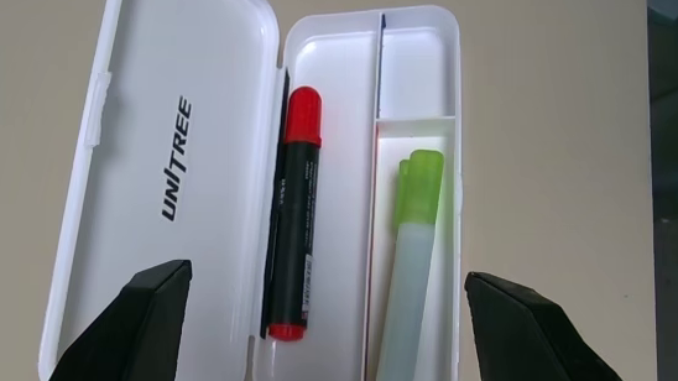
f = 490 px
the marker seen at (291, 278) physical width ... 1.6 cm
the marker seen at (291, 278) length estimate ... 12.4 cm
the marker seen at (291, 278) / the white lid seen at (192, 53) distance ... 10.6 cm
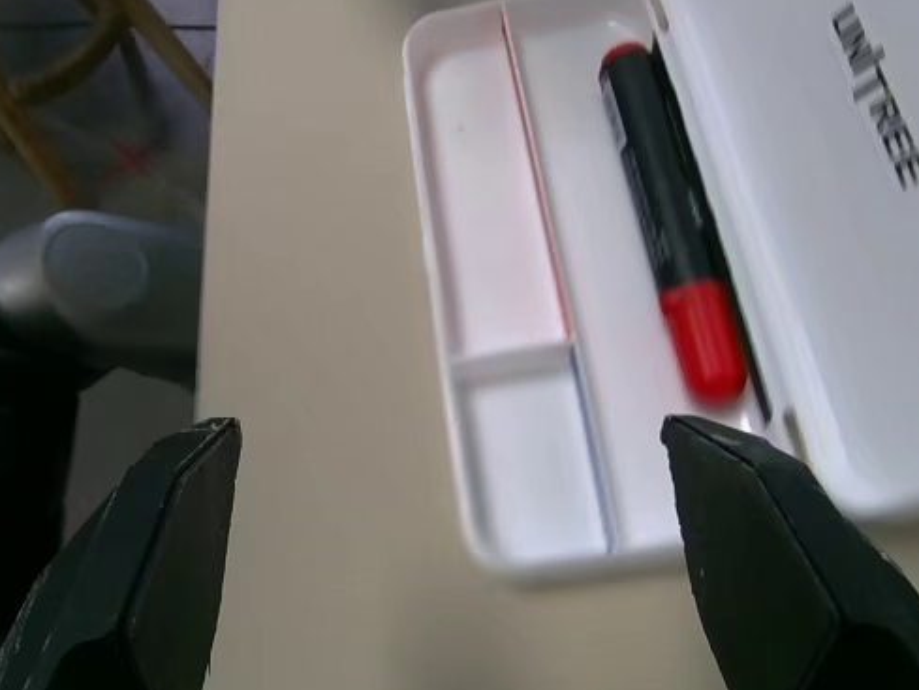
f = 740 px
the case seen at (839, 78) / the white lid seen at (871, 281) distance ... 5.4 cm
